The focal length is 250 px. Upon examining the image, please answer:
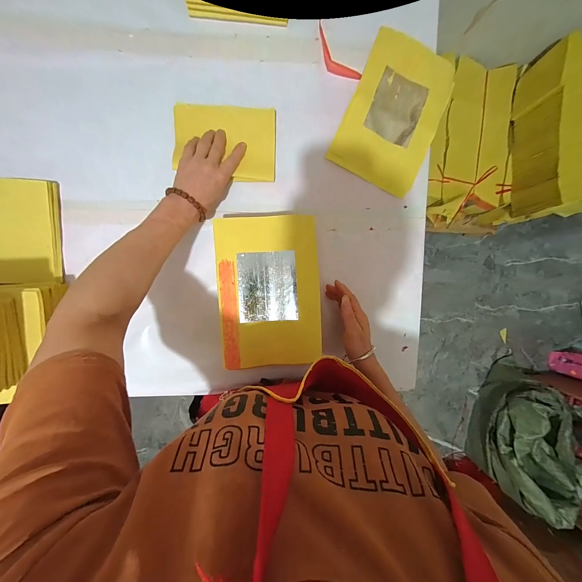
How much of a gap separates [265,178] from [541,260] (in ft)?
5.748

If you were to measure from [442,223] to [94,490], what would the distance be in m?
1.420

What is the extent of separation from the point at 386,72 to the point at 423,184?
0.195 m

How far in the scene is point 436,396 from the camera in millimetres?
1494

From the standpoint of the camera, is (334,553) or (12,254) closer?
(334,553)

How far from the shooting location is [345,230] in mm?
454

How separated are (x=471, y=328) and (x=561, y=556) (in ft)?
3.624

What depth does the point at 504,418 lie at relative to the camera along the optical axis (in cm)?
126.2

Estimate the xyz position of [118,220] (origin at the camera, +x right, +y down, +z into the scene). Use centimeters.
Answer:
(-30.3, -12.4, 44.2)

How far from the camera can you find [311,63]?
0.423 meters

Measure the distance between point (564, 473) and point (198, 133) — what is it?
2.005 meters

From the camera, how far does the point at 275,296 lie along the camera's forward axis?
387mm

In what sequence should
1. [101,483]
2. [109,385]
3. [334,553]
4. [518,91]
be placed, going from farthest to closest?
[518,91] → [109,385] → [101,483] → [334,553]

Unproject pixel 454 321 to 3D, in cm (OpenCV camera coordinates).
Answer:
(95.1, 17.9, 145.8)

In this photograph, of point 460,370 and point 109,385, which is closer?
point 109,385

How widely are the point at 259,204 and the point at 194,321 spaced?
23.7 cm

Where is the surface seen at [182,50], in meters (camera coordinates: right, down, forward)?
(-0.187, -0.412, 0.431)

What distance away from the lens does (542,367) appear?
1555 mm

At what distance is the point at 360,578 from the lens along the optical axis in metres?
0.135

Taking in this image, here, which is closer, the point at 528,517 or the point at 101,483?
the point at 101,483

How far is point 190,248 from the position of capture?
1.420ft

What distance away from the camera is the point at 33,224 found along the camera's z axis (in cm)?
38.7

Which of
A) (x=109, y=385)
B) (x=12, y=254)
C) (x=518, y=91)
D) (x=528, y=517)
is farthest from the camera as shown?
(x=528, y=517)
